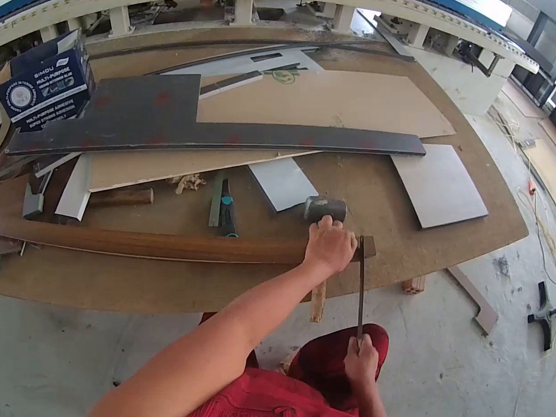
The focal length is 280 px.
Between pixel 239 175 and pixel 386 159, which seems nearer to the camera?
pixel 239 175

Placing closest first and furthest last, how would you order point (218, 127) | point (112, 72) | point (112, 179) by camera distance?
point (112, 179) → point (218, 127) → point (112, 72)

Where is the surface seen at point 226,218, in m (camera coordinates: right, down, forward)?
(-0.107, 0.020, 0.568)

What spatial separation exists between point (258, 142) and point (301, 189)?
0.159m

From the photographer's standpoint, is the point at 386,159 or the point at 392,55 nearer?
the point at 386,159

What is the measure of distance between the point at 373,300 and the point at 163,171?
0.991 m

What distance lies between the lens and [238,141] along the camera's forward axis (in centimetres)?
64.2

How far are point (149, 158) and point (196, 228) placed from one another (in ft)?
0.657

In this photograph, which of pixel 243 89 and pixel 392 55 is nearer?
pixel 243 89

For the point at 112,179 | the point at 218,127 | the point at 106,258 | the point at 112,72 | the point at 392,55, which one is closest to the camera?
the point at 106,258

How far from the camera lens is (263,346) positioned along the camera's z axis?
97.0 cm

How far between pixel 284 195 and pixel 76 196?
47.4cm

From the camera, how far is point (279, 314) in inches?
14.40

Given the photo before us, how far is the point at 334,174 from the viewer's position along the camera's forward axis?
692mm

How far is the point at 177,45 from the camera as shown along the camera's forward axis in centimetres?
92.0

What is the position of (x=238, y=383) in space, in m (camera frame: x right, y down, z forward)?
(-0.038, 0.178, 0.236)

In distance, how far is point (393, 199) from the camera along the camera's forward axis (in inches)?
26.31

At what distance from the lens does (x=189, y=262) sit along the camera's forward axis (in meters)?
0.488

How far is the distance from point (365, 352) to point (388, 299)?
76.7 cm

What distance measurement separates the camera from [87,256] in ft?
1.470

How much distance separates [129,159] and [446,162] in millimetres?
896

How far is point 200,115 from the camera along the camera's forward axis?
2.092 feet

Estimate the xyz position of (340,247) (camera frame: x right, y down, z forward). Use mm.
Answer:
(113, 71, 486)
